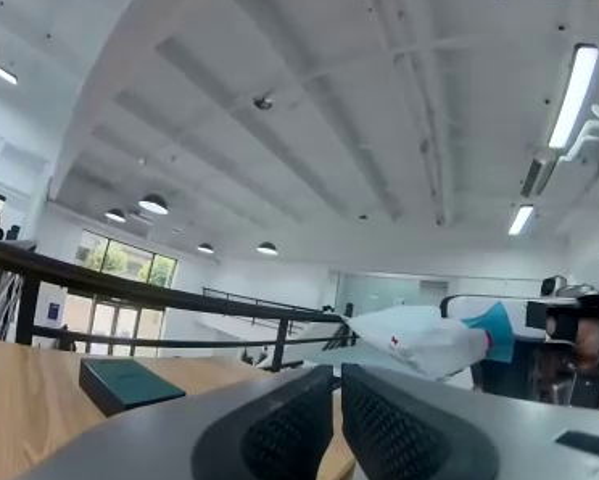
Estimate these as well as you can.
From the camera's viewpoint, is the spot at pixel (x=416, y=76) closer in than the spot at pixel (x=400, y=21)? Nope.
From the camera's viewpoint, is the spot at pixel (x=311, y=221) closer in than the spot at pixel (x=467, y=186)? Nope.
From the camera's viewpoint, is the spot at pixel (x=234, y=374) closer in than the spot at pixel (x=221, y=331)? Yep.
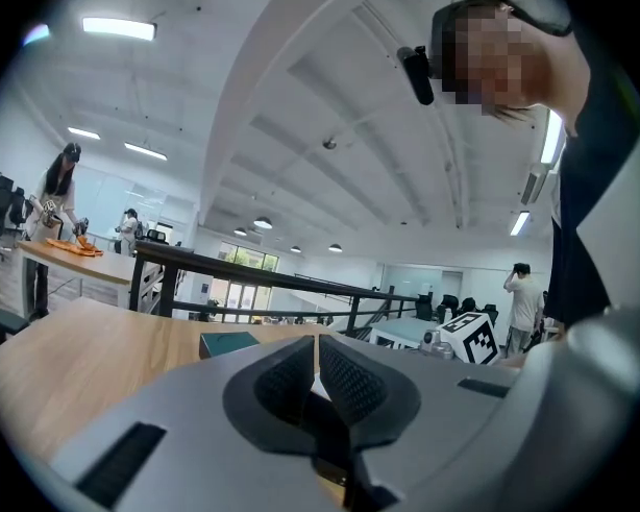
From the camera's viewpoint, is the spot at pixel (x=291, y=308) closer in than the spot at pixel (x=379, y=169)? Nope.
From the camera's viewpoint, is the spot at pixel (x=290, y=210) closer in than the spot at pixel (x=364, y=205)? Nope.
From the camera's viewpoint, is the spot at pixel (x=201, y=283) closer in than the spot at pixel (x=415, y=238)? Nope.
